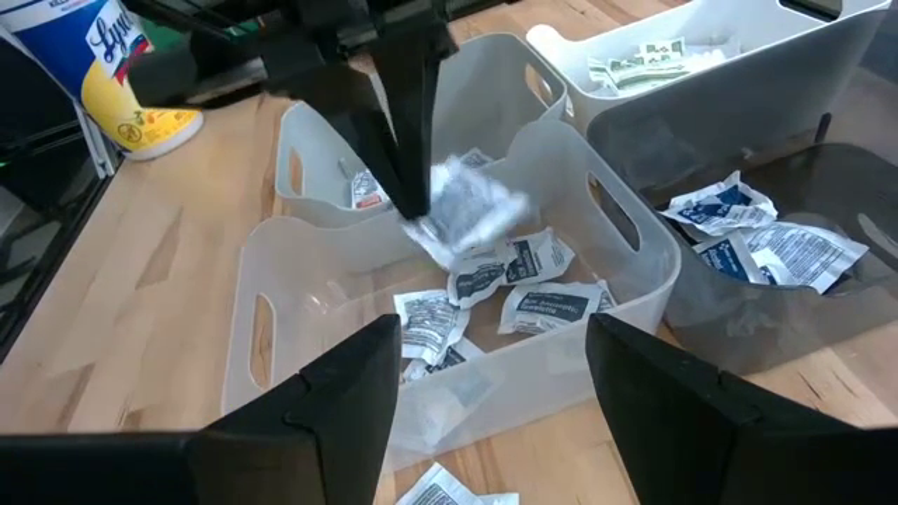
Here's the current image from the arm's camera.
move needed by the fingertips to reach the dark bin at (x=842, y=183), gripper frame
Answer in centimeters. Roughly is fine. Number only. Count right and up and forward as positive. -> 21, 0, 17
